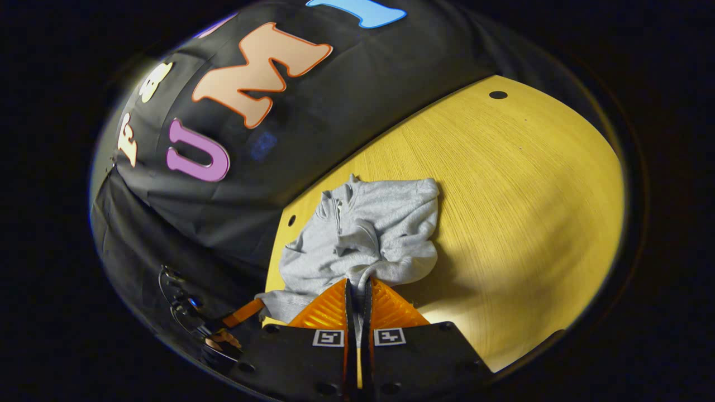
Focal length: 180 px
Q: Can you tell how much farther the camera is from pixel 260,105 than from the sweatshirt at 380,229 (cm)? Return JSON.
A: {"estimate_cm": 6.4}
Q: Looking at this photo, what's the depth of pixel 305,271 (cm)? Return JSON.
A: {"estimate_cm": 32.4}
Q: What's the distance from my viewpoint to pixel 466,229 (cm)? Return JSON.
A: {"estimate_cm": 24.7}
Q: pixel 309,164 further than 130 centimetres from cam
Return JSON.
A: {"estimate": false}
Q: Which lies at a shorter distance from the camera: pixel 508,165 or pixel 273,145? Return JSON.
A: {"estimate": "pixel 508,165"}
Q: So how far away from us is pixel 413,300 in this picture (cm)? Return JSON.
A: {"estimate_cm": 24.0}
